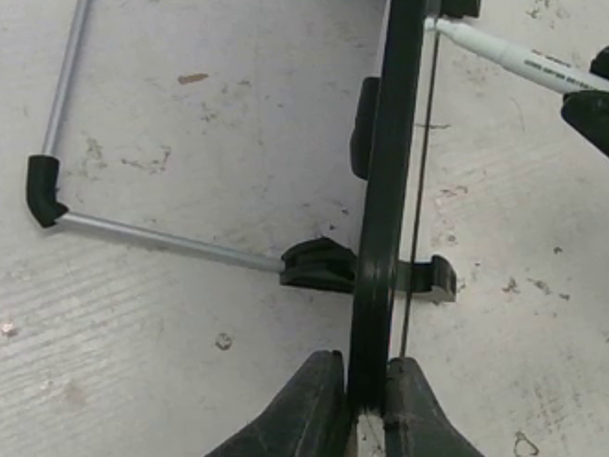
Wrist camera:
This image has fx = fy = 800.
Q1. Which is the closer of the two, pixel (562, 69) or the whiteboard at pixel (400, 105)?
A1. the whiteboard at pixel (400, 105)

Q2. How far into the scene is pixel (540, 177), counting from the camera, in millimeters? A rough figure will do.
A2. 380 mm

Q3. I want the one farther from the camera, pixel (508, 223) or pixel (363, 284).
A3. pixel (508, 223)

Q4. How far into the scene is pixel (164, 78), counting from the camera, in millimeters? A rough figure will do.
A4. 336 mm

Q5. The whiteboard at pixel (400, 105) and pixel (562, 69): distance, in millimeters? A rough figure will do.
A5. 169 mm

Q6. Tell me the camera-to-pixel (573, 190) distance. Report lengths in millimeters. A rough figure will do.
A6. 384 mm

